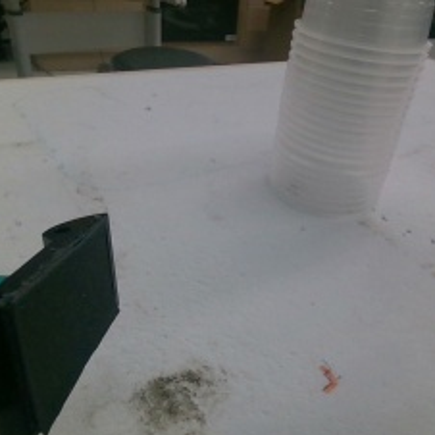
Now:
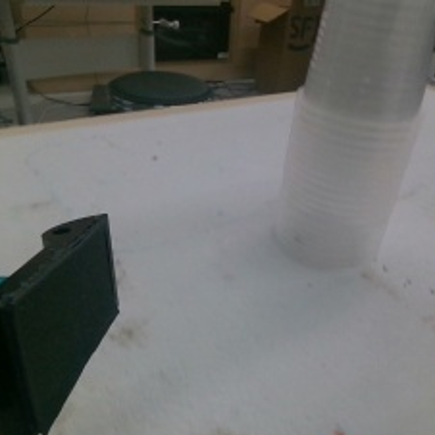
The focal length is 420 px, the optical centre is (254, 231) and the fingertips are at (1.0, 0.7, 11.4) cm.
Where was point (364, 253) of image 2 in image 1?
[362, 203]
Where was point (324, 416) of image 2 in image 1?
[310, 352]
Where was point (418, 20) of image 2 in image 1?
out of view
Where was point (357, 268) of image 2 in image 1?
[354, 216]
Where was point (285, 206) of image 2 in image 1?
[279, 157]
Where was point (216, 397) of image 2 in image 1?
[194, 328]
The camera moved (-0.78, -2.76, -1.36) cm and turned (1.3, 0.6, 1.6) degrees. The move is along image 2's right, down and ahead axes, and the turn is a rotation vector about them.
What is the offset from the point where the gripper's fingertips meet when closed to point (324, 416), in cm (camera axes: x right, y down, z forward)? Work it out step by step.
Match in image 1: (310, 352)
Lens distortion: small
Corrected for the turn = (310, 352) rotated by (-1.3, -0.6, -1.6) degrees = (309, 361)
Shift in y = 361 - 416 = -55 px
Pixels from centre = 361 - 231 = 130 px
Depth = (focal length · move down - pixels from centre · move ahead) / shift = (420 · (-2.76) - 130 · (-1.36)) / (-55) = (-1159.2 - (-176.8)) / (-55) = -982.4 / (-55) = 17.9 cm
Right of the camera = (x - centre x) · depth / focal length = (324 - 254) · 17.9 / 420 = 3.0 cm
Down from the camera = (y - centre y) · depth / focal length = (416 - 231) · 17.9 / 420 = 7.9 cm
From the fingertips = (right, down, depth) - fingertips = (3.0, 7.9, 17.9) - (1.0, 0.7, 11.4) = (2.0, 7.2, 6.5) cm
If I closed now, would that point be between the fingertips? no
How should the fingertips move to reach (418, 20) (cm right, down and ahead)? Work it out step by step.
Match in image 1: out of view, so can't triangulate
Depth ≈ 19.2 cm
Right of the camera ≈ 7.6 cm
Down from the camera ≈ -9.8 cm
From the fingertips = (right, down, depth) - fingertips = (7.6, -9.8, 19.2) - (1.0, 0.7, 11.4) = (6.6, -10.5, 7.8) cm
If I closed now, would that point be between the fingertips? no
